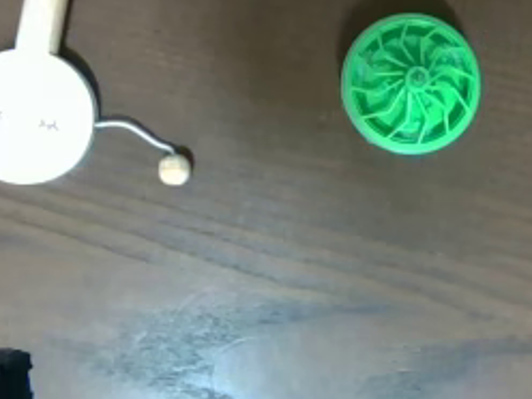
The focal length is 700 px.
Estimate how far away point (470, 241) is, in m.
0.281
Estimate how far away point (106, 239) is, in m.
0.269
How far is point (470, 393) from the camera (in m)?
0.280
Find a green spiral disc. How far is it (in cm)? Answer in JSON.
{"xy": [410, 74], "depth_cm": 25.2}
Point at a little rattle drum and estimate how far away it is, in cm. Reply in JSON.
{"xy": [24, 106], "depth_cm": 25.8}
